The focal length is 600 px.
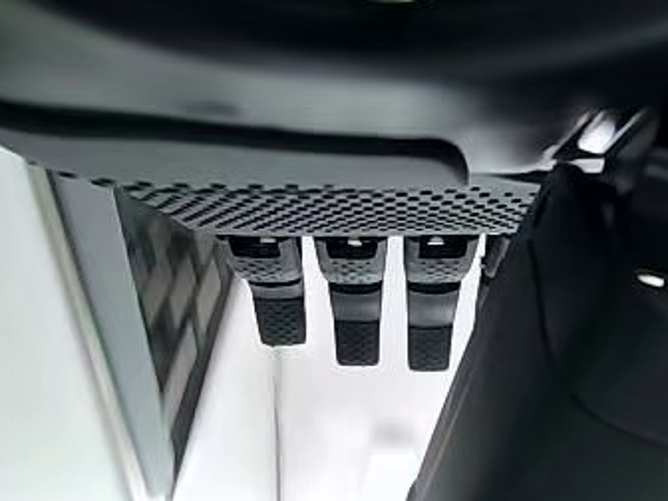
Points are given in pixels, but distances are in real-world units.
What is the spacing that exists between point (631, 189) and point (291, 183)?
0.041 m

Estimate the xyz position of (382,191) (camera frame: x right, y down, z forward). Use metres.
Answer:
(0.006, -0.007, 0.080)

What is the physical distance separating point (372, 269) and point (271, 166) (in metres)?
0.079

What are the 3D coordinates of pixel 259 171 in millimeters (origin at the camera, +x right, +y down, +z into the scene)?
(-9, -9, 75)

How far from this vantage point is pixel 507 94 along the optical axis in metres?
0.056

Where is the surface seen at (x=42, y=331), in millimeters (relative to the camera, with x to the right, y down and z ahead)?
(-77, 22, 170)

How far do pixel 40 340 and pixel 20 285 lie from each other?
18 millimetres

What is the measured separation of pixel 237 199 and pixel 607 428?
2.21 inches

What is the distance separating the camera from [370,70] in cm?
5.7

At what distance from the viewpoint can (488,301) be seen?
0.069m

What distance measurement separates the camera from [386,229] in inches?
3.99

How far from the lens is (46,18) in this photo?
0.186 ft

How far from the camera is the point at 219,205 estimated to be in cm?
8.8

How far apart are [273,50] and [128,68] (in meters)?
0.014

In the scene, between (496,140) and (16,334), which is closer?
(496,140)

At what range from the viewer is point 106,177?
76 mm

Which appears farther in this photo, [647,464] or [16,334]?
[16,334]

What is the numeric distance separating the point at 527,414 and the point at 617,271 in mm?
16

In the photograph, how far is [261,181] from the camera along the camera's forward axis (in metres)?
0.078

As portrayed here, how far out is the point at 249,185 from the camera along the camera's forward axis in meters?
0.080
